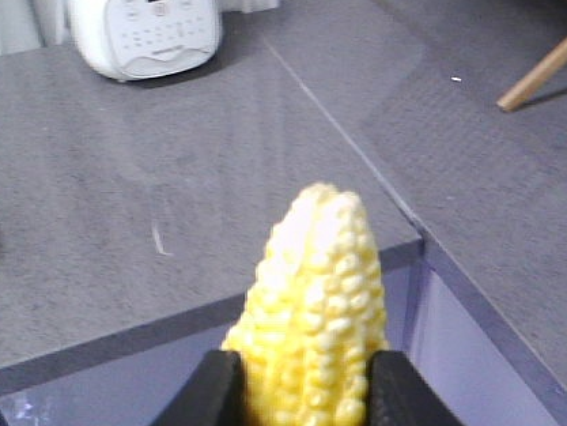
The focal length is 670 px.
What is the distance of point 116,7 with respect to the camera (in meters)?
0.87

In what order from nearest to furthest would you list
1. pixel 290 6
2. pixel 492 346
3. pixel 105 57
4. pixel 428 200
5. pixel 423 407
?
pixel 423 407 → pixel 492 346 → pixel 428 200 → pixel 105 57 → pixel 290 6

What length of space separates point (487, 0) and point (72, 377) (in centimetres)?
90.2

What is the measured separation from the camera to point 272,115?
0.91m

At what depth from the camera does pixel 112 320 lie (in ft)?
2.12

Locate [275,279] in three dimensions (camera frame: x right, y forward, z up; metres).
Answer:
(-0.001, 0.114, -0.011)

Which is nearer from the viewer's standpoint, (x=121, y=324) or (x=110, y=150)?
(x=121, y=324)

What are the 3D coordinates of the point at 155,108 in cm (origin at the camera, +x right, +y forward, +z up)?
(-17.3, 93.2, 14.2)

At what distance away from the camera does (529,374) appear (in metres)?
0.57

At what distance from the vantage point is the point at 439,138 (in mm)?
849

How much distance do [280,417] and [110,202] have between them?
0.70 meters

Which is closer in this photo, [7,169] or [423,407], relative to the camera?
[423,407]

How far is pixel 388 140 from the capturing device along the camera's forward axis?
0.85 m

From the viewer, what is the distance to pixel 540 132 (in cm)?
84.9

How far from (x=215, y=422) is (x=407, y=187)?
2.299 feet

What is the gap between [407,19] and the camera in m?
1.11

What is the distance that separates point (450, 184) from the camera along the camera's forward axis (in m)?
0.77

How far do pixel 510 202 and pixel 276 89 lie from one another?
37.0 centimetres

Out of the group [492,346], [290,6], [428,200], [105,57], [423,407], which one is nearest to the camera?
[423,407]

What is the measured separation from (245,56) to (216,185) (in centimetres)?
31.8

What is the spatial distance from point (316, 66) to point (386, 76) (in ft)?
0.35

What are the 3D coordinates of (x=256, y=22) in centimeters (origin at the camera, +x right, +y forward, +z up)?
(-4.4, 113.1, 31.4)

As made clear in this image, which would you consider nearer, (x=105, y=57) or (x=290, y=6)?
(x=105, y=57)
